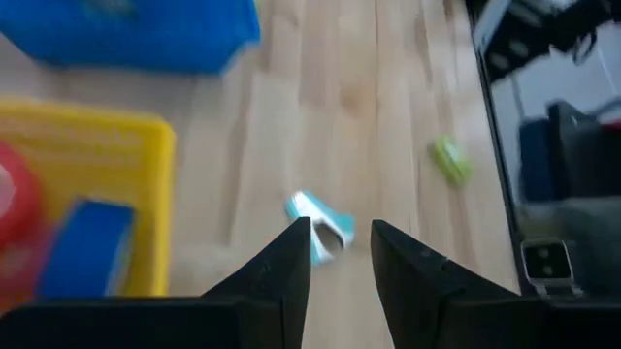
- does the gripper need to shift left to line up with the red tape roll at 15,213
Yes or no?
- yes
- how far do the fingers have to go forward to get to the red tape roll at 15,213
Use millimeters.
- 25 mm
